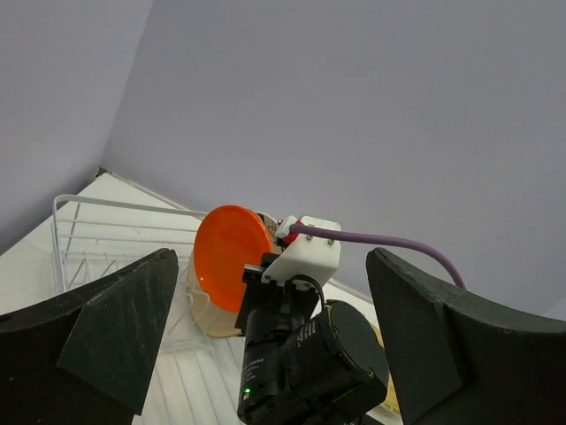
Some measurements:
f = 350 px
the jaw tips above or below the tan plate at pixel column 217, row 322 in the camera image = above
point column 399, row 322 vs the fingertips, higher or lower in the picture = lower
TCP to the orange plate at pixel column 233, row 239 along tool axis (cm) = 21.1
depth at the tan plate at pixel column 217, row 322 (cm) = 52.1
